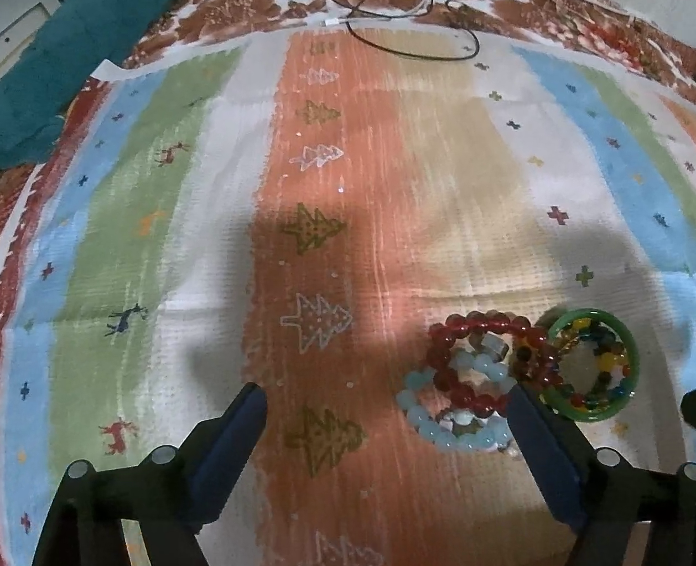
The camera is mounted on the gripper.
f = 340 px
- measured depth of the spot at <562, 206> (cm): 23
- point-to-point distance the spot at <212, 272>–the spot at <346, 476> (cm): 15
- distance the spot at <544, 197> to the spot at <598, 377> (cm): 15
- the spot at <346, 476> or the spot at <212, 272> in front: spot at <346, 476>
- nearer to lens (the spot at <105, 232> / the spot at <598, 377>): spot at <598, 377>
